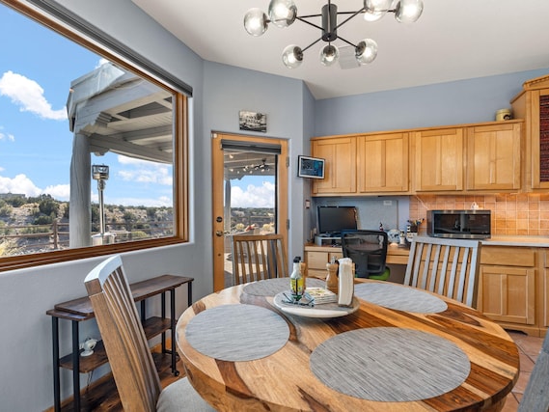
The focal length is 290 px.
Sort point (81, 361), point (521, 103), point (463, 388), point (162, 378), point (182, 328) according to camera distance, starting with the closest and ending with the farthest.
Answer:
point (463, 388) < point (182, 328) < point (81, 361) < point (162, 378) < point (521, 103)

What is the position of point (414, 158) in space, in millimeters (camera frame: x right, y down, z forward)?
(1657, -558, 3365)

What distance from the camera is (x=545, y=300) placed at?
262cm

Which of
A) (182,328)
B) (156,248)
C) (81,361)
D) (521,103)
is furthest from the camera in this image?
(521,103)

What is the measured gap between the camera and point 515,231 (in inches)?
125

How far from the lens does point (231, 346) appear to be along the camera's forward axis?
36.6 inches

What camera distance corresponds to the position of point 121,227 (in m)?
2.33

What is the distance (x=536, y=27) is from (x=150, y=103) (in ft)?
11.3

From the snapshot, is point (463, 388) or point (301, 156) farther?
point (301, 156)

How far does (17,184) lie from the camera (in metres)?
1.71

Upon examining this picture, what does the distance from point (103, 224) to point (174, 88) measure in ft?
4.35

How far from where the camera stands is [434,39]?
2604mm

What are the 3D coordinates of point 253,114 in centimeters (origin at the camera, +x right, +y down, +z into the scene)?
(-23, -103, 326)

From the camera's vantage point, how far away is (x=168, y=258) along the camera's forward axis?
2.58 metres

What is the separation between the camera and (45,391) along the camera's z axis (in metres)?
1.70

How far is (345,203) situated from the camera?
3.96 meters

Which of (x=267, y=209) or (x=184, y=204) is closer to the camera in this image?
(x=184, y=204)

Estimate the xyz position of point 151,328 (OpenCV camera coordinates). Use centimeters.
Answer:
(-89, 90, 216)

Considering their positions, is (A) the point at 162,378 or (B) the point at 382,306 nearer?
(B) the point at 382,306

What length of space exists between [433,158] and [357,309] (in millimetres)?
2769

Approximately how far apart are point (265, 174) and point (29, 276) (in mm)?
2341

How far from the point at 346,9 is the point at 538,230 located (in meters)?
3.09

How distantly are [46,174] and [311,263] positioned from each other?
2.60 meters
